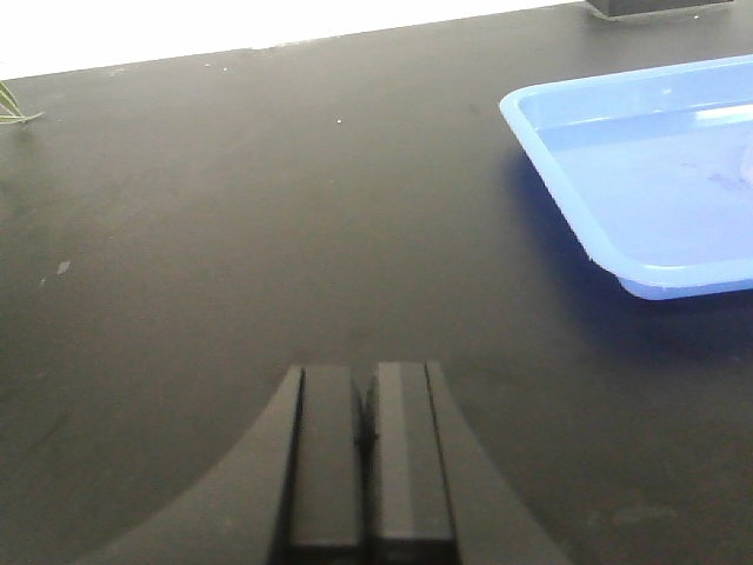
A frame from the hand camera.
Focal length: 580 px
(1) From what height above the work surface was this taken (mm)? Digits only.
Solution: 208
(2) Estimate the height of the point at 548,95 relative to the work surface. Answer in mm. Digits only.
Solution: 26
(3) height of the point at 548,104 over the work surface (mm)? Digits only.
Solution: 19
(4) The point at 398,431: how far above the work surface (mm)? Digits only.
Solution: 133
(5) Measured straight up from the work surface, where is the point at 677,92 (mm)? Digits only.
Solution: 16
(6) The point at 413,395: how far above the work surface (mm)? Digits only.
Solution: 131
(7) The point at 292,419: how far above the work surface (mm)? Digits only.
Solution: 134
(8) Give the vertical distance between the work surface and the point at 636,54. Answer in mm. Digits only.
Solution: 0
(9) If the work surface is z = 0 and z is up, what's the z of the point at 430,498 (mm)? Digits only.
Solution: 137
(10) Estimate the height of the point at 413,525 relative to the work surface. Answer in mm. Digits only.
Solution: 139
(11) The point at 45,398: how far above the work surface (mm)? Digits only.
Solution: 0
